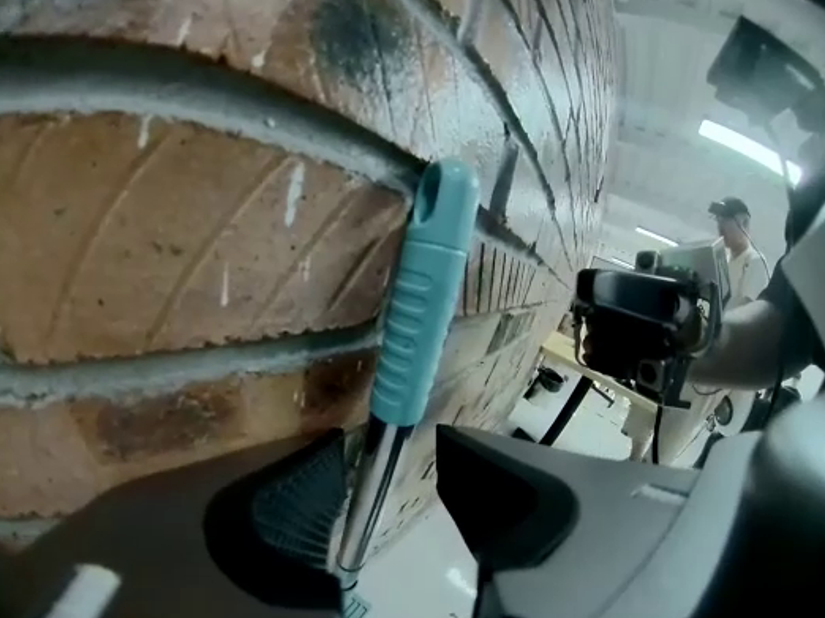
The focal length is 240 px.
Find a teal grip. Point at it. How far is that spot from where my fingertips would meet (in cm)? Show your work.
Where the fingertips would meet: at (405, 418), depth: about 11.0 cm
Teal grip: at (432, 260), depth: about 7.6 cm
Ahead = object depth - fingertip depth = 7.6 - 11.0 = -3.4 cm
Right of the fingertips: about 0.6 cm
Down from the fingertips: about -6.9 cm
Straight-line distance = sqrt(ahead^2 + right^2 + down^2) = sqrt((-3.4)^2 + 0.6^2 + (-6.9)^2) = 7.7 cm
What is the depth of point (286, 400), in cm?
7.7
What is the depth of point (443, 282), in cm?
7.7
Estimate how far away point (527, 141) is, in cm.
12.4
